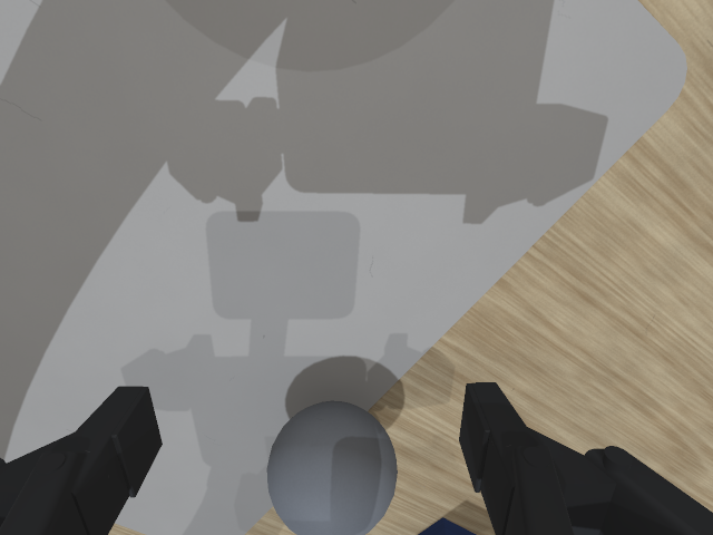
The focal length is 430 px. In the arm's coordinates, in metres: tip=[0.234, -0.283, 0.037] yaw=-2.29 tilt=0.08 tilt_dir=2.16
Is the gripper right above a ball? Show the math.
Ball: at (332, 470)
Where the gripper would land: (328, 267)
Error right in the picture ≈ 0.002 m
Error up in the picture ≈ -0.063 m
Picture right, in the arm's axes = (cos(yaw), sin(yaw)) = (cos(-2.29), sin(-2.29)) = (-0.659, -0.752)
Picture up, in the arm's axes = (-sin(yaw), cos(yaw)) = (0.752, -0.659)
Move = error right × picture right + error up × picture up = 0.002 × (-0.659, -0.752) + (-0.063) × (0.752, -0.659) = (-0.049, 0.040) m
New position = tip + move = (0.234, -0.283) + (-0.049, 0.040) = (0.185, -0.243) m
Length of the move = √((-0.049)² + 0.040²) = 0.063 m
Lined up (within 0.02 m)? 0.063 ≥ 0.02, so no
